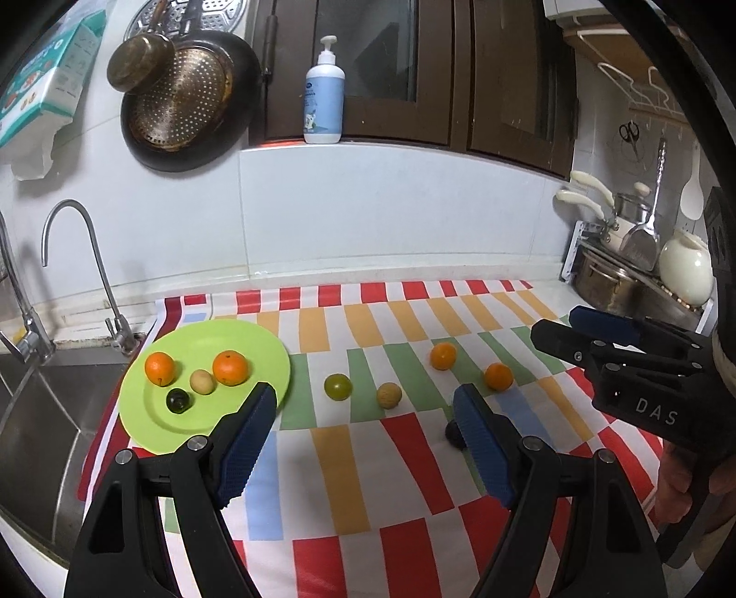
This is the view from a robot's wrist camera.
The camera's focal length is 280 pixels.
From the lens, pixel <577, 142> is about 48.2 cm away.
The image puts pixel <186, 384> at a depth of 27.6 cm.
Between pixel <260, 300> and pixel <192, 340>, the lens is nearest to pixel <192, 340>.
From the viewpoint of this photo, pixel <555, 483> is 5.2 cm away.
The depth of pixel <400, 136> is 43.6 cm.
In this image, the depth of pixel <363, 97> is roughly 38.4 cm.
